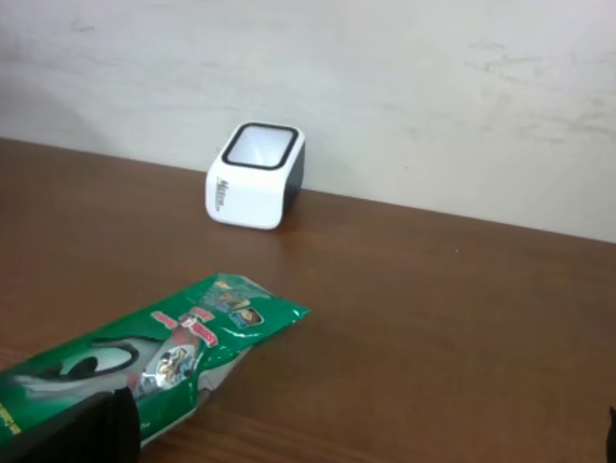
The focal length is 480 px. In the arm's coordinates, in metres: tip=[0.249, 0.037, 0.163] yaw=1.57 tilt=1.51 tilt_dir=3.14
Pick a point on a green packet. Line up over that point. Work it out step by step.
Green packet: at (204, 316)
Going straight down, the gripper lands: below the image
Offset right in the image ≈ -0.097 m
Offset up in the image ≈ 0.194 m
Image right, in the arm's axes = (cos(yaw), sin(yaw)) = (cos(1.57), sin(1.57)) = (0.001, 1.000)
Image up, in the arm's axes = (-sin(yaw), cos(yaw)) = (-1.000, 0.001)
Move = offset right × image right + offset up × image up = -0.097 × (0.001, 1.000) + 0.194 × (-1.000, 0.001) = (-0.194, -0.097) m
Target = tip + move = (0.249, 0.037) + (-0.194, -0.097) = (0.055, -0.060) m
Length of the move = √((-0.194)² + (-0.097)²) = 0.217 m
Lined up to begin with (within 0.02 m)? 0.217 ≥ 0.02, so no
